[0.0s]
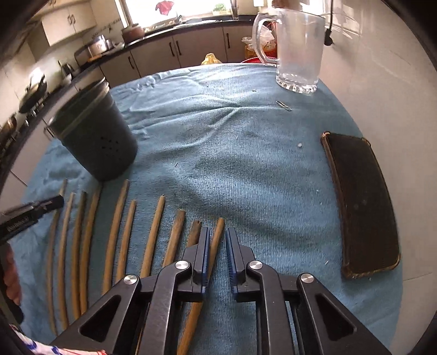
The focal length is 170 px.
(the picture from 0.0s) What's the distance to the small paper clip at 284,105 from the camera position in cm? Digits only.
20.3
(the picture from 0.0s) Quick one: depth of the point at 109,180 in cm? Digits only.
17.4
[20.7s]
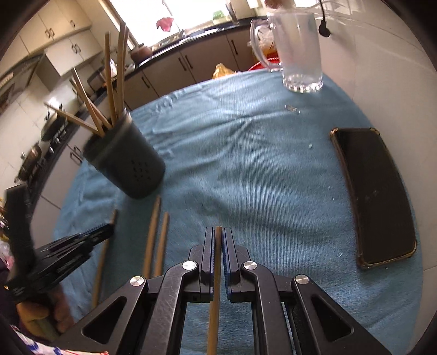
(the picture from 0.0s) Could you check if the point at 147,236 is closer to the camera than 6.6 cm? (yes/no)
no
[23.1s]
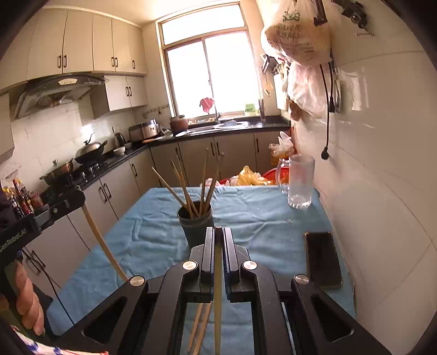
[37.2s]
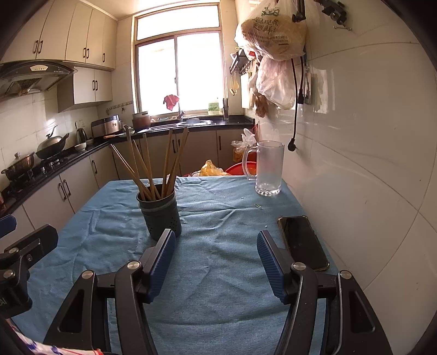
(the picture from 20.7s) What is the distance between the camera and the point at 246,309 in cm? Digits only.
11.1
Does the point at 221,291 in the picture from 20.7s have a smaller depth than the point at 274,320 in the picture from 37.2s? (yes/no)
yes
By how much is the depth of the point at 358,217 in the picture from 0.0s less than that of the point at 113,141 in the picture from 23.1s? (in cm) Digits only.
163.9
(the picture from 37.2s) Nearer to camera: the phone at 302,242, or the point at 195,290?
point at 195,290
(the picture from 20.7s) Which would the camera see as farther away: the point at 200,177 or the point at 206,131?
point at 206,131
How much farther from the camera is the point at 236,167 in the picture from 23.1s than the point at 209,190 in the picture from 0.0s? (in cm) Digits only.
145.7
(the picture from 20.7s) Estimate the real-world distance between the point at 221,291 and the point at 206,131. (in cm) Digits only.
21.3
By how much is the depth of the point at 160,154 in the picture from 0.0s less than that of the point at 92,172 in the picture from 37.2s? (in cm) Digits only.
99.5
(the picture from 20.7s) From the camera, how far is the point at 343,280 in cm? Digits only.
9.2
